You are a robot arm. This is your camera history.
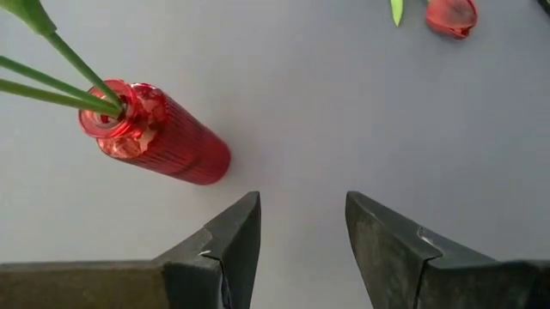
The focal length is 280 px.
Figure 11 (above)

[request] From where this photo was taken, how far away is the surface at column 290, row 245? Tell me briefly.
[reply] Its depth is about 24.9 centimeters.
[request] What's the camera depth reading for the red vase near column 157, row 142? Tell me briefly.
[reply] Close to 16.9 centimeters.
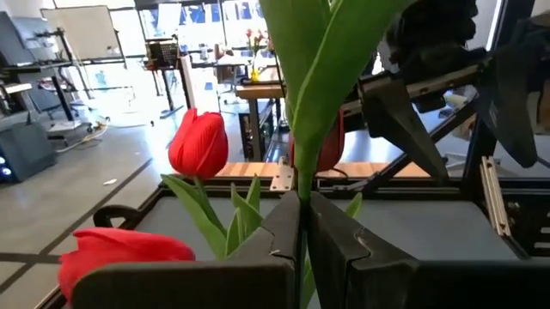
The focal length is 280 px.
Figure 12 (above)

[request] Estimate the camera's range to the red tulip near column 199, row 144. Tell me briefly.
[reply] Estimated at 17.7 centimeters.
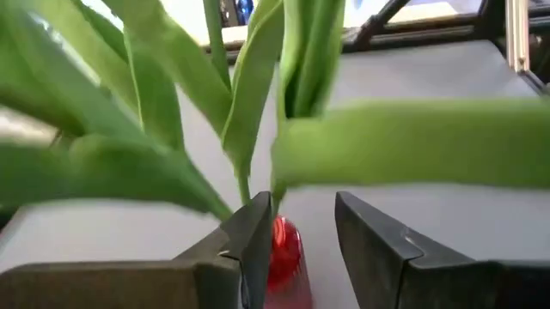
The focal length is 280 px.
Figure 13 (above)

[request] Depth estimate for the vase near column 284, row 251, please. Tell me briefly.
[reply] Looks like 16.7 centimeters.
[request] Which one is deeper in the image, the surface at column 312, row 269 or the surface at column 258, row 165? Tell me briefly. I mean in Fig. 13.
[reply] The surface at column 258, row 165, by depth.
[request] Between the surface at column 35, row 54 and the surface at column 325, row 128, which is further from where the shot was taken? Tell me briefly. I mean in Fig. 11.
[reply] I'd go with the surface at column 35, row 54.
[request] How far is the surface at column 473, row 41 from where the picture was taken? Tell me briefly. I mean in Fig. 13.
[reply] The surface at column 473, row 41 sits about 50.3 centimeters away.
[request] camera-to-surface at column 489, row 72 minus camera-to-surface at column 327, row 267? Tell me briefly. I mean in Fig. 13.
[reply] by 16.4 centimeters
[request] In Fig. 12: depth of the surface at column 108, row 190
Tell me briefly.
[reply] About 241.6 centimeters from the camera.
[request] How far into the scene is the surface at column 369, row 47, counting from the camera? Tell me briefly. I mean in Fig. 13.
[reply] Somewhere near 53.1 centimeters.
